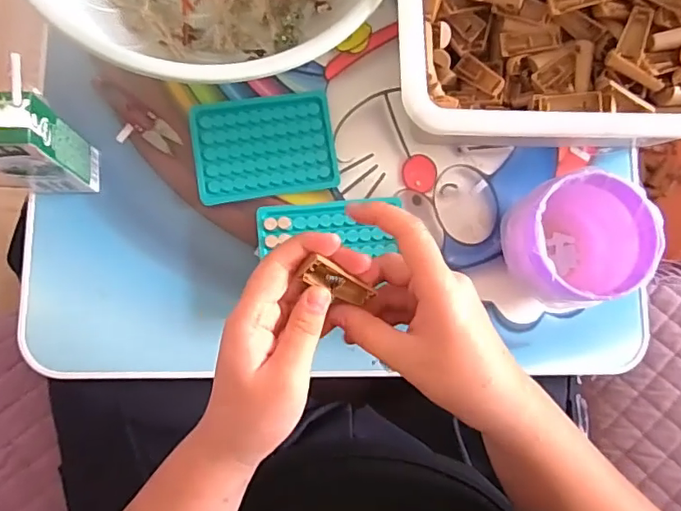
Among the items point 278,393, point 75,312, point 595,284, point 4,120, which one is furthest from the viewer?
point 595,284

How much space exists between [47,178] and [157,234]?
0.100 meters

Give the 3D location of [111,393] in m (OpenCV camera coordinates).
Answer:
(-0.200, 0.120, 0.459)

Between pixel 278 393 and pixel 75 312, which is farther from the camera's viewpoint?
pixel 75 312

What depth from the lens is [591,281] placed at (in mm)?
517

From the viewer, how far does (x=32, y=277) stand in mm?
463

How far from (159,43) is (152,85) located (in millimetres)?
42

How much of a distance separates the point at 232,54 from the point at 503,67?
0.251 meters

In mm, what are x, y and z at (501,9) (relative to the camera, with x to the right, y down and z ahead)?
(139, -212, 452)

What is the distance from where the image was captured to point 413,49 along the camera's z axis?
40.8cm

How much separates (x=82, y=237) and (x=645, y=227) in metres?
0.497

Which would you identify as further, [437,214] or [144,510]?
[437,214]

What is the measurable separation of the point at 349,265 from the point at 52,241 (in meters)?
0.309

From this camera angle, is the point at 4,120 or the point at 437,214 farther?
the point at 437,214

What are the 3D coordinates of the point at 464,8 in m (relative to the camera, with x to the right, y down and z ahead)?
(0.109, -0.217, 0.463)

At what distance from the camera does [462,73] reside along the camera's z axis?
47.7 cm

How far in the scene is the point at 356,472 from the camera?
411 mm

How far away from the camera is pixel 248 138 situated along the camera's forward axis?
0.496 metres

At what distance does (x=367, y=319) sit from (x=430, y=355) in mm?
42

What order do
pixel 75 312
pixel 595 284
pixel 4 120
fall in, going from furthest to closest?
pixel 595 284
pixel 75 312
pixel 4 120

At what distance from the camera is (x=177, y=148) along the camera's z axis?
494 mm

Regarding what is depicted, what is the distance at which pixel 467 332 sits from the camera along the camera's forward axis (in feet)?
0.961

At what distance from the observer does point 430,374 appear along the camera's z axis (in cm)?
29.9
